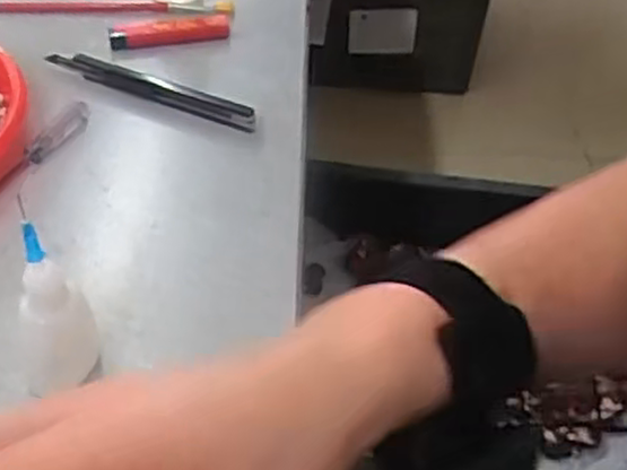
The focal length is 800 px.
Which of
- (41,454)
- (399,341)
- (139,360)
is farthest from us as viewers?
(139,360)

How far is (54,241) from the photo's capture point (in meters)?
0.394

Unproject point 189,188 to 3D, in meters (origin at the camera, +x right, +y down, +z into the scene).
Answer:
(-0.067, -0.025, 0.430)

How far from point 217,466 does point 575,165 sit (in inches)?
66.08

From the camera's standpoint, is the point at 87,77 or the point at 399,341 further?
the point at 87,77

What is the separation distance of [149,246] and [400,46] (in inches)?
55.70

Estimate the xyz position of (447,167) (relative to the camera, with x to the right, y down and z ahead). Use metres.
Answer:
(0.287, -0.152, 1.869)

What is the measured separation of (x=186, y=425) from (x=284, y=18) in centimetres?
39.7

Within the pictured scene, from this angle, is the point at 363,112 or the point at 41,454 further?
the point at 363,112

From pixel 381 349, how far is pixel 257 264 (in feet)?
0.478

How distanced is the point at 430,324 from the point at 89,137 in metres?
0.258

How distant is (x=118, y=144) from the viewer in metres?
0.453

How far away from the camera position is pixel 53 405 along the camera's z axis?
24.0cm

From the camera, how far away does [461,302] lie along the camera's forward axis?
0.286 m

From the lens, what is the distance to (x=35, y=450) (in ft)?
0.739

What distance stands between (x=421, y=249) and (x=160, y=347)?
730 mm

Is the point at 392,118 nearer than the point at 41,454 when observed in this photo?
No

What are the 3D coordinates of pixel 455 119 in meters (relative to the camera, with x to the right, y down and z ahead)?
(0.301, -0.256, 1.841)

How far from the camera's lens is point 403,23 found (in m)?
1.710

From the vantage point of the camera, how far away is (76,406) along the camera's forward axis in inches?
9.27

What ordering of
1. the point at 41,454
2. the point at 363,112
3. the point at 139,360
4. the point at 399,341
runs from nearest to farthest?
the point at 41,454
the point at 399,341
the point at 139,360
the point at 363,112

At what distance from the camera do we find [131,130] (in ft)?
1.542

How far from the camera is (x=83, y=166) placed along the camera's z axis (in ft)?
1.415
